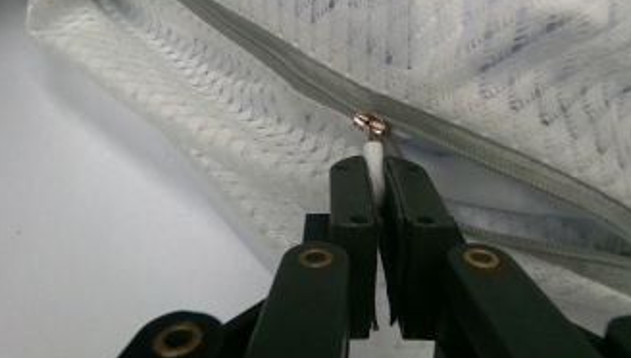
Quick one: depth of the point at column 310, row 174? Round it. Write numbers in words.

six inches

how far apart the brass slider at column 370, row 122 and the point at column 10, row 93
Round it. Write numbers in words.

seven inches

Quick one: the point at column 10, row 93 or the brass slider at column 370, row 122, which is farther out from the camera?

the point at column 10, row 93

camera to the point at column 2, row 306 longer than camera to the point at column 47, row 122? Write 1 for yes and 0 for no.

0

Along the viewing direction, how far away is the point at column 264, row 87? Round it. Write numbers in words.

six inches

